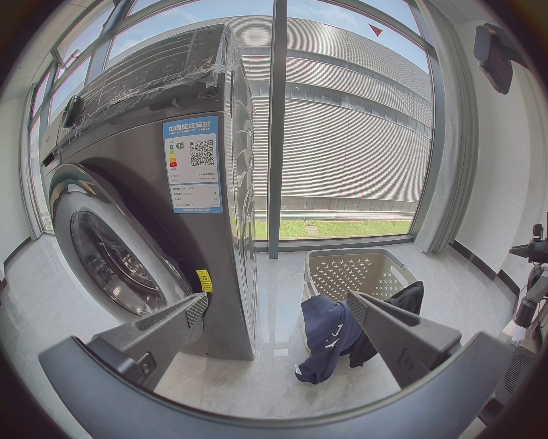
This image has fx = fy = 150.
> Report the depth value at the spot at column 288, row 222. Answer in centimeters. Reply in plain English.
As far as I can tell, the spot at column 288, row 222 is 109.8 centimetres from the camera.
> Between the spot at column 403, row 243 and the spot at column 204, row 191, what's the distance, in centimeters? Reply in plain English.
In the real scene, the spot at column 403, row 243 and the spot at column 204, row 191 are separated by 173.6 centimetres, point to point.
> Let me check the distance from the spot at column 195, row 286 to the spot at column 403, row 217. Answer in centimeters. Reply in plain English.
Measured in 3D, the distance from the spot at column 195, row 286 to the spot at column 403, row 217 is 171.1 centimetres.
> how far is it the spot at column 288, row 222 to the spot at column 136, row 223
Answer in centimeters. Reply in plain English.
The spot at column 136, row 223 lies at a distance from the spot at column 288, row 222 of about 99.9 centimetres.
